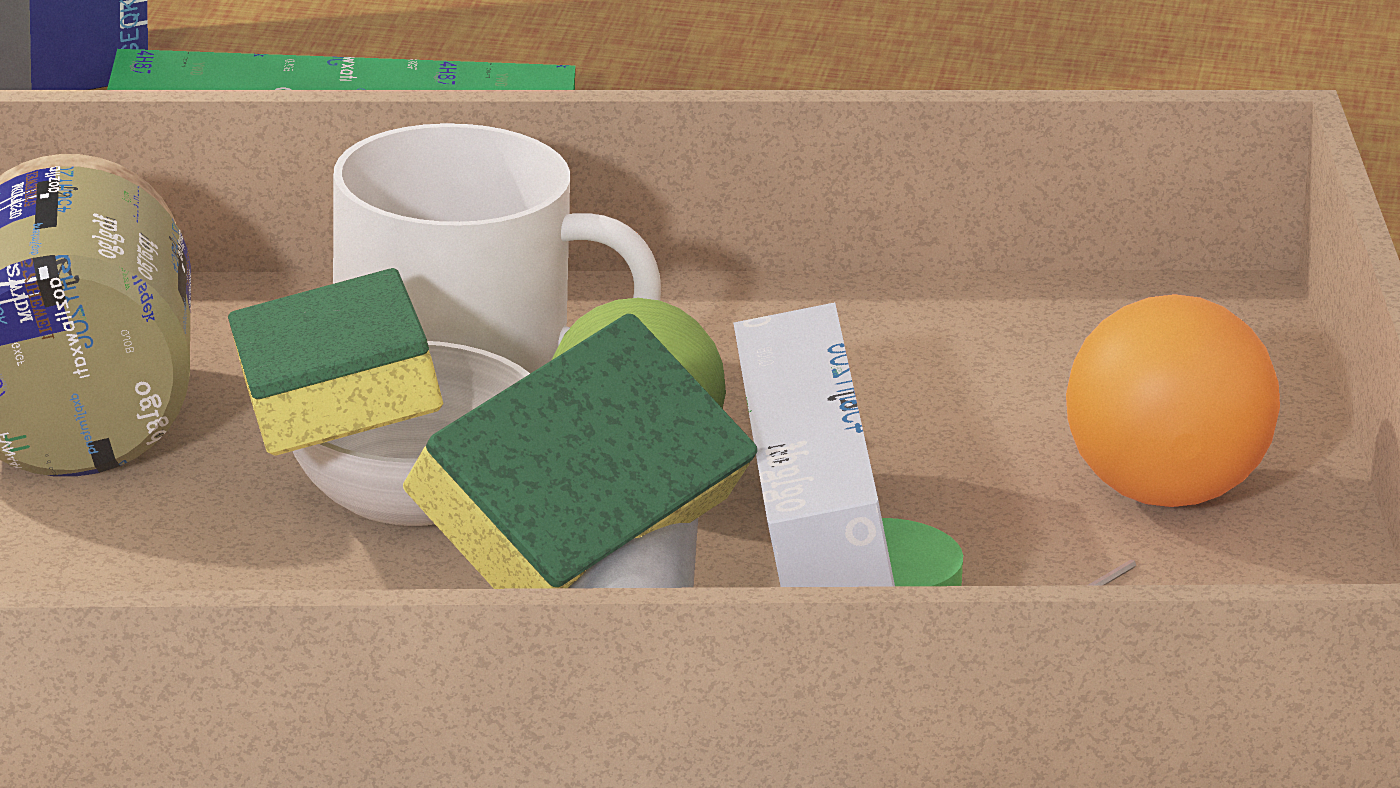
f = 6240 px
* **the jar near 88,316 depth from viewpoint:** 7.3 ft.
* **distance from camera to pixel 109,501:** 7.3 ft.
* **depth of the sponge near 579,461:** 6.9 ft.
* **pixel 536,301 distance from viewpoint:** 7.5 ft.
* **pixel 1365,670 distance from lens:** 6.8 ft.
